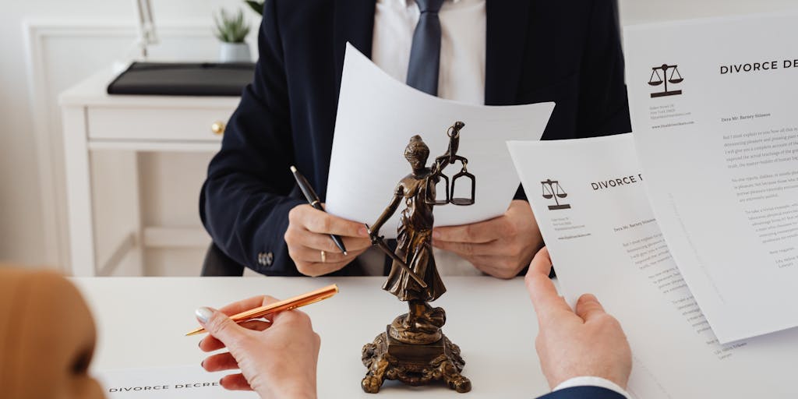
**Question:** Length of the bronze statue at (417, 277) (longest side) (inches)? Use a full sentence.
**Answer:** Measured end to end, the bronze statue at (417, 277) is approximately 8.9 inches.

**Question:** need width of the black ballpoint pen at (315, 203)
Use inches. Use a full sentence.
**Answer:** The black ballpoint pen at (315, 203) has a width of 0.4 inches.

**Question:** Kindly provide the distance between the black ballpoint pen at (315, 203) and the gold pen at (280, 306). Use inches. Use a full sentence.
**Answer:** A straight line from the black ballpoint pen at (315, 203) to the gold pen at (280, 306) would be 9.3 inches long.

